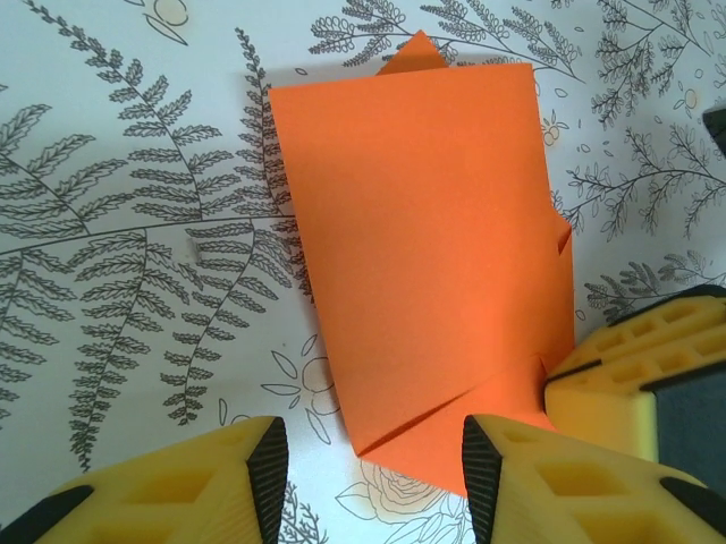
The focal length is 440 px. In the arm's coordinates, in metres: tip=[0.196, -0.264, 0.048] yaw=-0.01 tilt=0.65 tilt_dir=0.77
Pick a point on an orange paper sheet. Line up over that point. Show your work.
Orange paper sheet: pixel (437, 243)
Going straight down, the gripper lands at: (315, 393)
Error right in the picture ≈ 0.037 m
Error up in the picture ≈ 0.042 m
Picture right, in the arm's axes = (cos(yaw), sin(yaw)) = (cos(-0.01), sin(-0.01)) = (1.000, -0.010)
Picture up, in the arm's axes = (-sin(yaw), cos(yaw)) = (0.010, 1.000)
Move = error right * picture right + error up * picture up = 0.037 * (1.000, -0.010) + 0.042 * (0.010, 1.000) = (0.037, 0.042) m
New position = tip + move = (0.196, -0.264) + (0.037, 0.042) = (0.233, -0.222) m
Distance to move = sqrt(0.037^2 + 0.042^2) = 0.056 m
Lined up to begin with (within 0.02 m)? 0.056 >= 0.02, so no
